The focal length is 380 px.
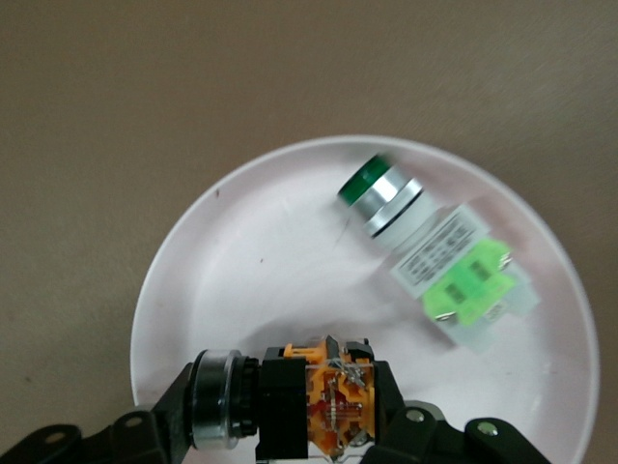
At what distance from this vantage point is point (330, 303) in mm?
166

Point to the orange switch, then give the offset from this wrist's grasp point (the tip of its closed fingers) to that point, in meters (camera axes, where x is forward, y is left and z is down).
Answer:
[309,396], offset (-0.036, -0.009, -0.007)

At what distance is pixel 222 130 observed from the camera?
0.558 feet

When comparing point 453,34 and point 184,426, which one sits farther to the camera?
point 453,34

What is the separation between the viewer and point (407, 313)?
163mm

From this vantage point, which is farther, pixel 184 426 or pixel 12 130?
pixel 12 130

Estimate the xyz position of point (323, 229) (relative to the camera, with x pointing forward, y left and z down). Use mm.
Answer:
(164, -5, -3)

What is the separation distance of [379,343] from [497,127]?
0.349 ft

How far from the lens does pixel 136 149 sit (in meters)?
0.174

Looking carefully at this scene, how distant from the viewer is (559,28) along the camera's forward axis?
6.10 inches

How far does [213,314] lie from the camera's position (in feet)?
0.557

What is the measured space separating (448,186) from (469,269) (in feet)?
0.117

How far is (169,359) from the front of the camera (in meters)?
0.167

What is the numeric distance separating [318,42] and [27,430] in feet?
0.766

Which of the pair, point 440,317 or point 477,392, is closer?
point 440,317

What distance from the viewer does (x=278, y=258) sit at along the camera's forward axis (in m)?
0.166

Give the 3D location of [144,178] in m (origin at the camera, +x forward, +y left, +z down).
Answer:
(0.175, 0.079, -0.027)

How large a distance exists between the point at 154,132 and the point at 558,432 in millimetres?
215
